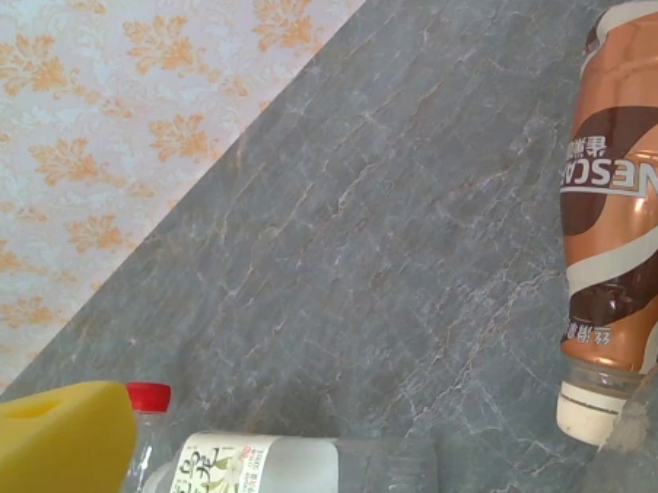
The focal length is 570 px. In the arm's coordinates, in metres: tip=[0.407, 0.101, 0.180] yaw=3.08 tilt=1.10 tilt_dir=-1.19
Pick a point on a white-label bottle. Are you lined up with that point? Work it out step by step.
White-label bottle: at (241, 492)
Going straight down, the gripper lands at: (651, 445)
Offset right in the image ≈ -0.200 m
Offset up in the image ≈ -0.011 m
Image right, in the arm's axes = (cos(yaw), sin(yaw)) = (cos(3.08), sin(3.08)) = (-0.998, 0.062)
Image up, in the arm's axes = (-sin(yaw), cos(yaw)) = (-0.062, -0.998)
Move = offset right × image right + offset up × image up = -0.200 × (-0.998, 0.062) + (-0.011) × (-0.062, -0.998) = (0.200, -0.001) m
New position = tip + move = (0.407, 0.101) + (0.200, -0.001) = (0.607, 0.100) m
Length of the move = √(0.200² + (-0.001)²) = 0.200 m
Lined up (within 0.02 m)? 0.200 ≥ 0.02, so no
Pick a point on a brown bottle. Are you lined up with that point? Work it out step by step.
Brown bottle: at (642, 200)
Going straight down, the gripper lands at: (651, 445)
Offset right in the image ≈ 0.011 m
Offset up in the image ≈ 0.078 m
Image right, in the arm's axes = (cos(yaw), sin(yaw)) = (cos(3.08), sin(3.08)) = (-0.998, 0.062)
Image up, in the arm's axes = (-sin(yaw), cos(yaw)) = (-0.062, -0.998)
Move = offset right × image right + offset up × image up = 0.011 × (-0.998, 0.062) + 0.078 × (-0.062, -0.998) = (-0.016, -0.077) m
New position = tip + move = (0.407, 0.101) + (-0.016, -0.077) = (0.391, 0.024) m
Length of the move = √((-0.016)² + (-0.077)²) = 0.079 m
Lined up (within 0.02 m)? 0.079 ≥ 0.02, so no
